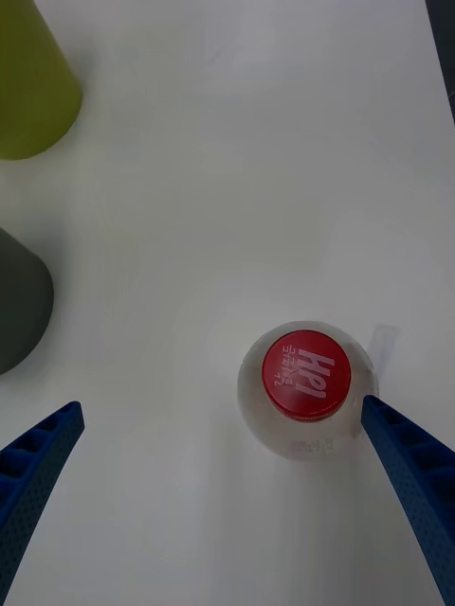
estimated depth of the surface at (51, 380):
0.380 meters.
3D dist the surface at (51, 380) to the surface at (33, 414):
0.037 meters.
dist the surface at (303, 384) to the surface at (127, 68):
0.518 meters.
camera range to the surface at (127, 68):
0.485 meters.
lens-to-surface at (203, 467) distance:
0.324 meters.
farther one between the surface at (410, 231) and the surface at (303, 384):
The surface at (410, 231).
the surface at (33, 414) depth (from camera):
0.374 meters.
